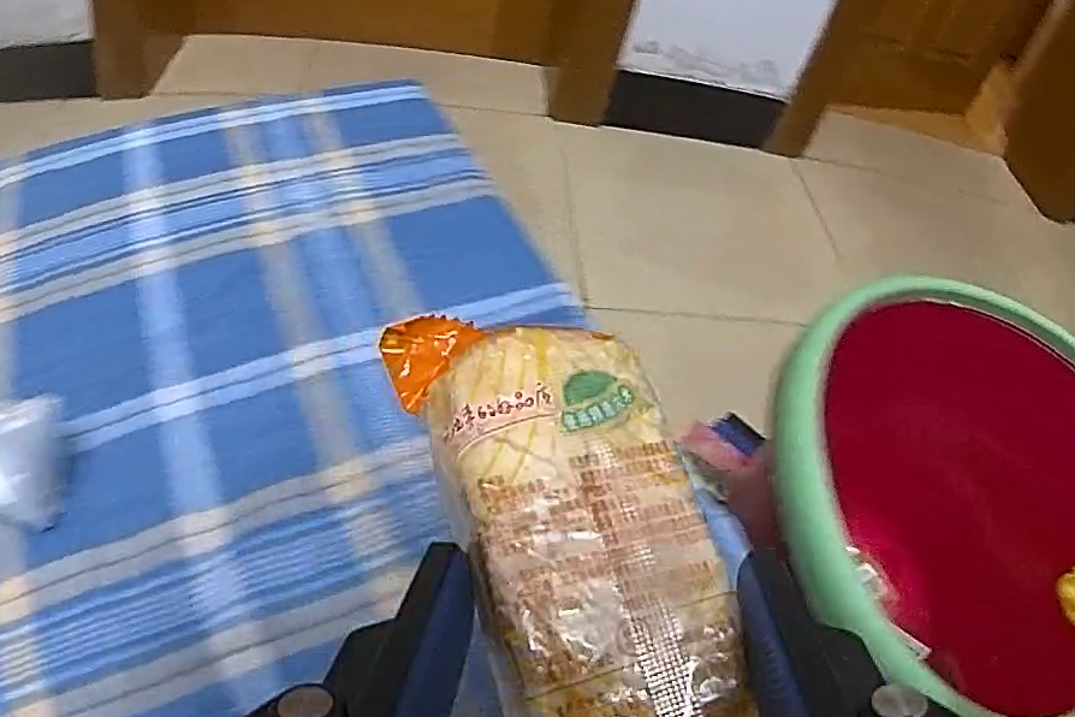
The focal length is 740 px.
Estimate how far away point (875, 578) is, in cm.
48.0
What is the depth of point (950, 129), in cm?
184.4
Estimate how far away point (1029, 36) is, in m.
1.936
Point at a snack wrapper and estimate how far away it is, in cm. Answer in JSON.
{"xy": [611, 618], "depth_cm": 10.3}
